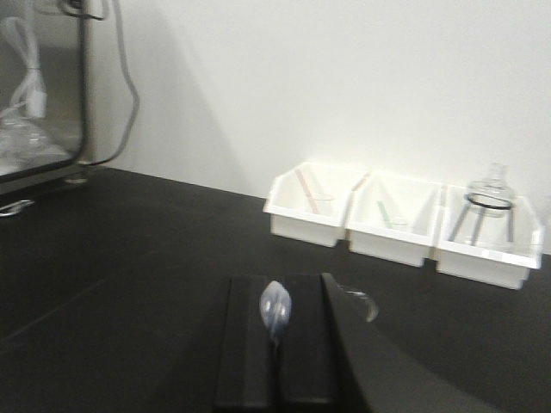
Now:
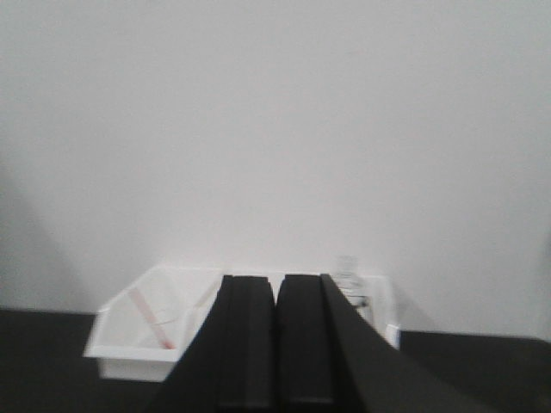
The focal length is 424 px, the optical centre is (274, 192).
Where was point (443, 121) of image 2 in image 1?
out of view
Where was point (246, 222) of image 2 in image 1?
[397, 130]
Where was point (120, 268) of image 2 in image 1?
[277, 159]
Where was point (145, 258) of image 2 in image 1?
[300, 153]
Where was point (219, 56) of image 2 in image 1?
out of view
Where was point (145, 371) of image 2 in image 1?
[307, 231]
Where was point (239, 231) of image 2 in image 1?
[389, 137]
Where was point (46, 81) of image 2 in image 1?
out of view
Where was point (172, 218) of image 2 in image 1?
[329, 120]
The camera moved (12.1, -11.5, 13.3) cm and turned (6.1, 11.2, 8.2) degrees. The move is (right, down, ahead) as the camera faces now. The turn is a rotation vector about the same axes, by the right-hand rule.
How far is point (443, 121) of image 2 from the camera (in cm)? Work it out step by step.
Match in image 1: out of view, so can't triangulate
Depth ≈ 73.5 cm
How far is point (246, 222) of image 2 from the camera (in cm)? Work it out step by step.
Match in image 1: (397, 130)
Lens distortion: small
Corrected for the turn = (397, 130) rotated by (-6.1, -11.2, -8.2) degrees = (304, 167)
Shift in x = 304 - 246 = 58 px
Pixels from centre = 304 - 274 = 30 px
Depth = (focal length · move right - pixels from centre · move ahead) / shift = (424 · 12.1 - 30 · 13.3) / 58 = (5130.4 - 399) / 58 = 4731.4 / 58 = 81.6 cm
